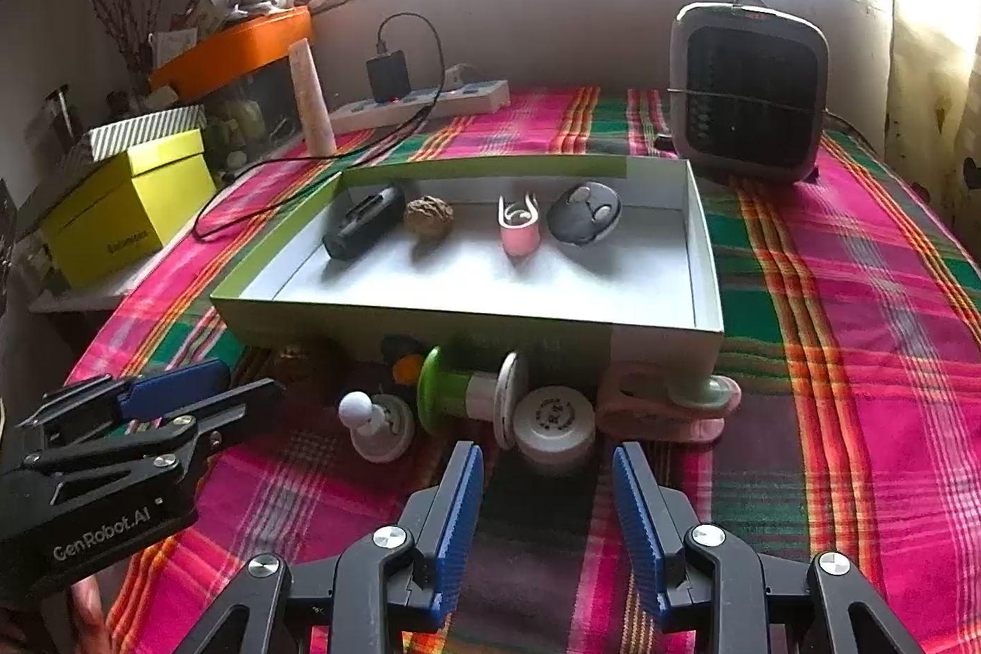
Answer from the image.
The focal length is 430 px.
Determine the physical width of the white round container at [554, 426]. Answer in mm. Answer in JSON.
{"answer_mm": 26}
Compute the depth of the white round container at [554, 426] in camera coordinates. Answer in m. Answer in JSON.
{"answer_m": 0.135}
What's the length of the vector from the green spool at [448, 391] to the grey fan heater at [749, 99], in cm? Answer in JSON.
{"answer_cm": 27.0}
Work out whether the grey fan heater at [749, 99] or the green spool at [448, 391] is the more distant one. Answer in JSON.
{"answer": "grey fan heater"}
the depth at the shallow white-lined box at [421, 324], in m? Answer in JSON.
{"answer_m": 0.157}
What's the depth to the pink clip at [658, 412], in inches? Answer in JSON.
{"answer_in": 5.4}
